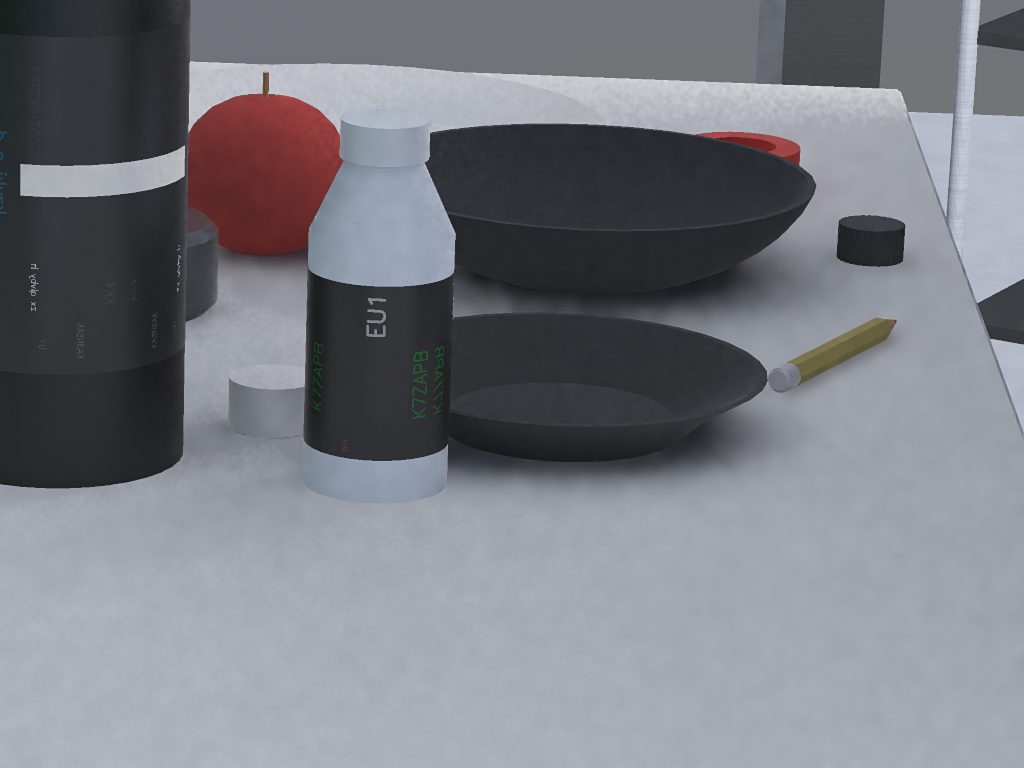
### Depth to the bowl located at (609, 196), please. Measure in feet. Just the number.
5.9

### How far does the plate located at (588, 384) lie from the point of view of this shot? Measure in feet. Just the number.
5.1

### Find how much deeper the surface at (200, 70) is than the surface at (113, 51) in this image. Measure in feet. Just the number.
2.2

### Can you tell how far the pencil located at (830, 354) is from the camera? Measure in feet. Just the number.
5.2

